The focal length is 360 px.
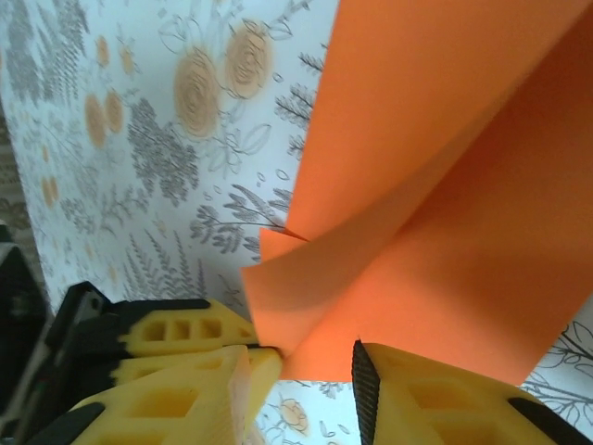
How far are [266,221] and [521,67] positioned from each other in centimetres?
10.6

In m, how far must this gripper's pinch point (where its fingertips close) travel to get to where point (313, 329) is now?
0.054

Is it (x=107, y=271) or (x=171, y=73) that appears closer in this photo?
(x=171, y=73)

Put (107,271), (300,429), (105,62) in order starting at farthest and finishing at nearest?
(107,271) → (105,62) → (300,429)

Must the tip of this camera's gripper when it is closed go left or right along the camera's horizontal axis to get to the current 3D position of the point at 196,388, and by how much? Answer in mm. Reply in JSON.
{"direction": "left", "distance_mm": 21}

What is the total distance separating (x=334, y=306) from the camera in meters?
0.137

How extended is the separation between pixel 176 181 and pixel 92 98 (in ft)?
0.423

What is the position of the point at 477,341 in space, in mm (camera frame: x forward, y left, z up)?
(102, -51, -34)

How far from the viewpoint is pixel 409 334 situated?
0.387 ft

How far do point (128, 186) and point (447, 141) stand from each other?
8.90 inches

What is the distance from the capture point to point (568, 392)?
0.090 metres

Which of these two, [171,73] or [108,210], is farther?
[108,210]

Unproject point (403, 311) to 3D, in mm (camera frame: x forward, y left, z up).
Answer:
(118, -34, -29)

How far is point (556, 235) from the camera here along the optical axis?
85 mm

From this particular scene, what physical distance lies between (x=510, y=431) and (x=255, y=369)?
0.349 ft

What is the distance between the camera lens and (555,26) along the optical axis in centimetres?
7.8

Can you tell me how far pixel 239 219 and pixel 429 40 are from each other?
10.9 centimetres

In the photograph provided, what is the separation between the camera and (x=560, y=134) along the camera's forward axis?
81mm

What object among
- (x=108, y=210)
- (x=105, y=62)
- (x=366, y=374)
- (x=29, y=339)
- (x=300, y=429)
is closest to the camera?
(x=366, y=374)

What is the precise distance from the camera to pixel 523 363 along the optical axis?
9.5 centimetres

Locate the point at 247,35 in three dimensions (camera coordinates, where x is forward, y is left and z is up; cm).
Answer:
(14.3, 2.1, 7.4)

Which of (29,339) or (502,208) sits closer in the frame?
(502,208)

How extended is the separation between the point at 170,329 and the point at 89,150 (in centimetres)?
21.2

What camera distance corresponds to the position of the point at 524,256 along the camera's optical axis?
0.091 meters

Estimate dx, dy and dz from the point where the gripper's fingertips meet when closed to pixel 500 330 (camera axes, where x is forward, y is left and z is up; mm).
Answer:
(4, -54, 6)

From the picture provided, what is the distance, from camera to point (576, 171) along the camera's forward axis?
0.262 feet

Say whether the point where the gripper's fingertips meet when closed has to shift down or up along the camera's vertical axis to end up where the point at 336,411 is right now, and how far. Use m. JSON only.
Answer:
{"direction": "down", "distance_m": 0.044}
